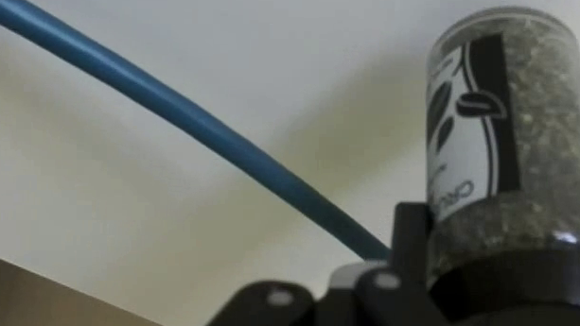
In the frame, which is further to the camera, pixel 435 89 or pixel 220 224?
pixel 220 224

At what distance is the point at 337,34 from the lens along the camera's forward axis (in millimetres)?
212

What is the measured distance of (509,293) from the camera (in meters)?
0.127

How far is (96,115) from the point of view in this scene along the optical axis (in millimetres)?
248

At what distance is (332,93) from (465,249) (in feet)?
0.347

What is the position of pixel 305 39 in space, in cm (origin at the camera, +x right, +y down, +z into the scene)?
(0.5, -3.8, 21.4)

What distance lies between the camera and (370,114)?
0.791ft

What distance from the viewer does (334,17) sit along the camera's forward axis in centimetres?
20.6

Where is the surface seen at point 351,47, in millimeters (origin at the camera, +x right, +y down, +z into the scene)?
(19, -36, 216)

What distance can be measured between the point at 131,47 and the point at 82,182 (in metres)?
0.081

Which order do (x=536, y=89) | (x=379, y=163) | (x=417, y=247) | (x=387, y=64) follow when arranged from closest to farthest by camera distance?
1. (x=417, y=247)
2. (x=536, y=89)
3. (x=387, y=64)
4. (x=379, y=163)

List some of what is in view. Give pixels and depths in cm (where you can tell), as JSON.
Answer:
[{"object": "jar", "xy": [531, 178], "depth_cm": 14.2}, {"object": "blue cable", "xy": [181, 111]}]

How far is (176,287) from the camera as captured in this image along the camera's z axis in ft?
1.154

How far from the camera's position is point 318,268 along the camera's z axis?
33.4 cm

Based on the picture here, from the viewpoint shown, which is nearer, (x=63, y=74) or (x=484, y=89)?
(x=484, y=89)

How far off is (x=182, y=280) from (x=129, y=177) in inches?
3.35

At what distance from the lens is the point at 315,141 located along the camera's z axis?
0.254m

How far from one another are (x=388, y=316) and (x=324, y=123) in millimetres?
140
